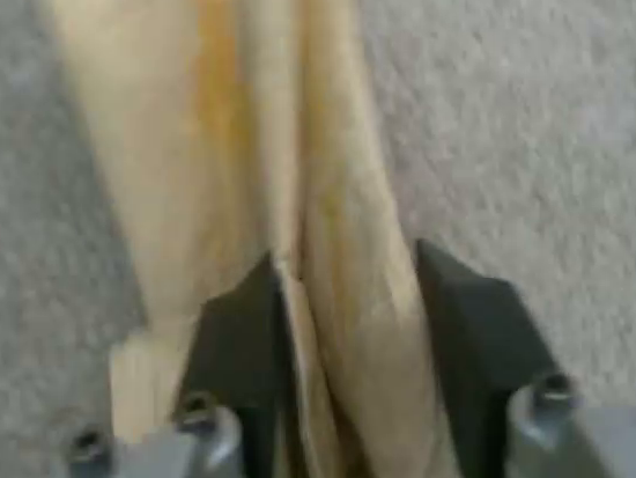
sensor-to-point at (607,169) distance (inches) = 7.7
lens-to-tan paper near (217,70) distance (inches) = 5.3
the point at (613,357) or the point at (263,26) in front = point at (263,26)
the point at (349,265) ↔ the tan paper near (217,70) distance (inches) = 1.9
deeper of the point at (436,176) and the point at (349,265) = point at (436,176)
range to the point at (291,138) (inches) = 5.2
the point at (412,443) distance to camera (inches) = 4.8
